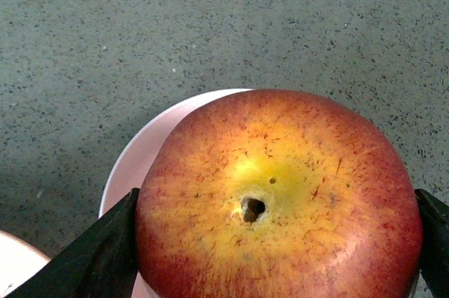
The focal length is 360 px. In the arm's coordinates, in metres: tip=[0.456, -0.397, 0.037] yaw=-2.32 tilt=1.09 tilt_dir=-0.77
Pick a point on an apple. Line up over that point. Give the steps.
Apple: pixel (279, 227)
Spot straight below the gripper: (271, 202)
Gap right in the picture ≈ -0.003 m
Gap up in the picture ≈ -0.015 m
Picture right, in the arm's axes = (cos(yaw), sin(yaw)) = (cos(-2.32), sin(-2.32)) = (-0.681, -0.732)
Picture up, in the arm's axes = (-sin(yaw), cos(yaw)) = (0.732, -0.681)
Move = gap right × picture right + gap up × picture up = -0.003 × (-0.681, -0.732) + (-0.015) × (0.732, -0.681) = (-0.009, 0.012) m
New position = tip + move = (0.456, -0.397) + (-0.009, 0.012) = (0.447, -0.385) m
Length of the move = √((-0.009)² + 0.012²) = 0.015 m
Already lined up (within 0.02 m)? 0.015 < 0.02, so yes
